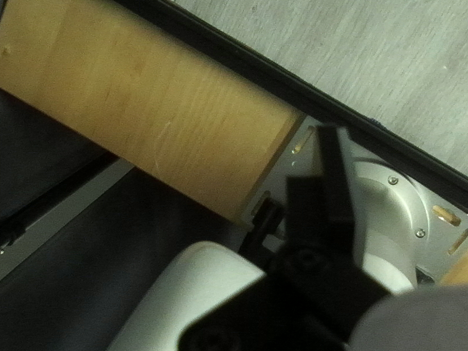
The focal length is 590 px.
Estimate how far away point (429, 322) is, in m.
0.08
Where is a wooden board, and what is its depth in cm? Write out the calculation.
Position in the image: (82, 59)
Opposite edges: (4, 14), (268, 168)
Size in pixels = sqrt((268 - 4)^2 + (168 - 14)^2) = 306 px
Actual size ≈ 28.9 cm
Depth = focal length * actual size / size in pixels = 590 * 28.9 / 306 = 55.7 cm
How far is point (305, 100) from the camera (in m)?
0.52
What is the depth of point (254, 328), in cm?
9.8
